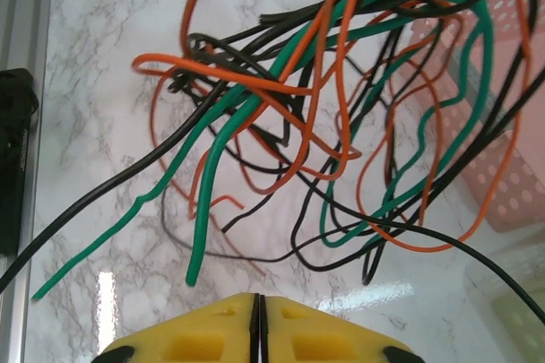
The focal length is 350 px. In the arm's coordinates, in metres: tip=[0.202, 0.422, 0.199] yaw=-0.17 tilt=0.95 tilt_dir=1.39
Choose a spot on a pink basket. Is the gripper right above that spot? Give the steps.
Pink basket: at (518, 204)
Where the gripper would land: (255, 344)
Offset right in the image ≈ 0.190 m
Offset up in the image ≈ 0.092 m
Image right, in the arm's axes = (cos(yaw), sin(yaw)) = (cos(-0.17), sin(-0.17)) = (0.986, -0.169)
Image up, in the arm's axes = (-sin(yaw), cos(yaw)) = (0.169, 0.986)
Move = offset right × image right + offset up × image up = 0.190 × (0.986, -0.169) + 0.092 × (0.169, 0.986) = (0.203, 0.059) m
Target = tip + move = (0.202, 0.422) + (0.203, 0.059) = (0.405, 0.481) m
Length of the move = √(0.203² + 0.059²) = 0.211 m
Lined up (within 0.02 m)? 0.211 ≥ 0.02, so no
